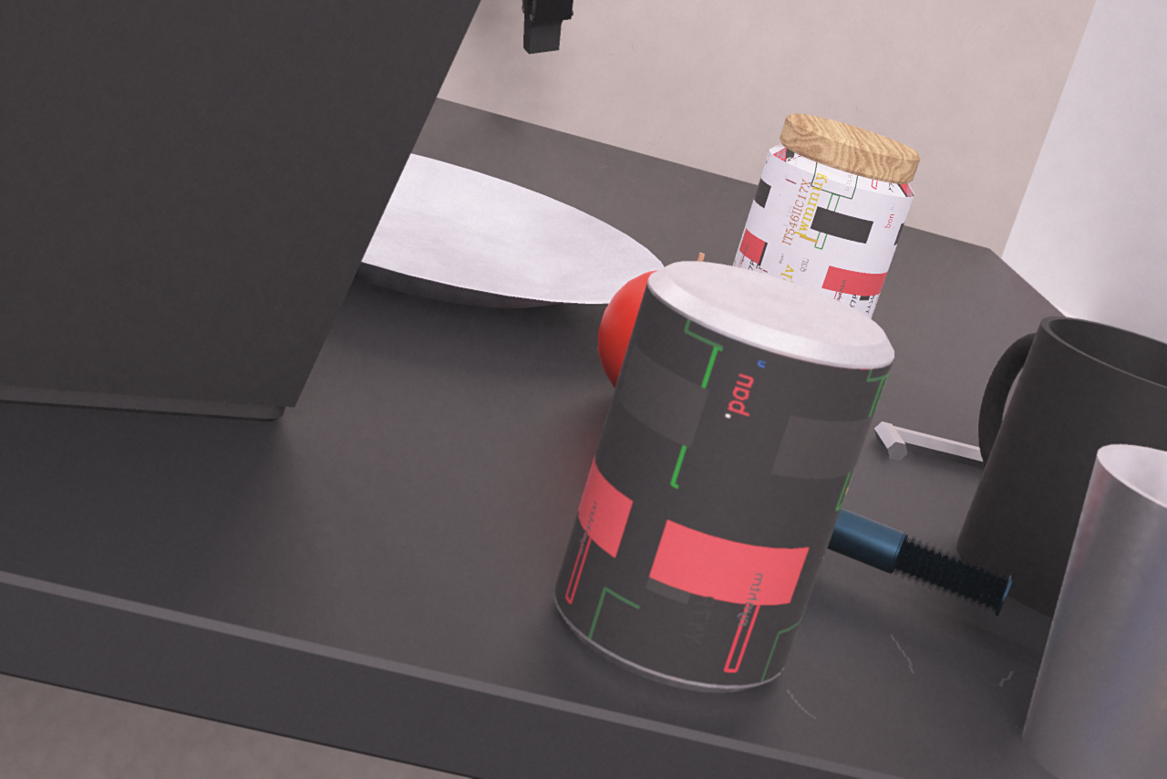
### What's the physical length of the can at (719, 475)? In cm, please.
12.5 cm

### Hey, how wide's the can at (719, 475)? In cm, please.
7.2 cm

### Give the 3D distance separating the jar at (830, 210) and the mug at (1056, 444). In cm, please.
23.1 cm

### Range to the can at (719, 475)? In cm, please.
45.5 cm

